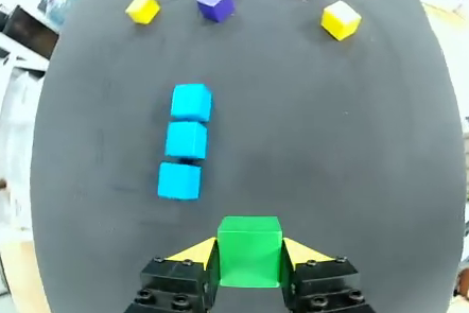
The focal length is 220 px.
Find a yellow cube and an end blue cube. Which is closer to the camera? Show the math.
Yellow cube: pixel (143, 9), depth ≈ 23.2 cm
End blue cube: pixel (178, 178), depth ≈ 19.0 cm
Comparison: 19.0 < 23.2
Closer: end blue cube
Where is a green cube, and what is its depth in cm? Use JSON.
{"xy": [249, 241], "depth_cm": 9.9}
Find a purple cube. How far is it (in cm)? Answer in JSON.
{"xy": [215, 5], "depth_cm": 21.1}
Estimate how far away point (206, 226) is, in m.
0.211
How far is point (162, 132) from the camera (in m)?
0.230
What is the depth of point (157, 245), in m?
0.215
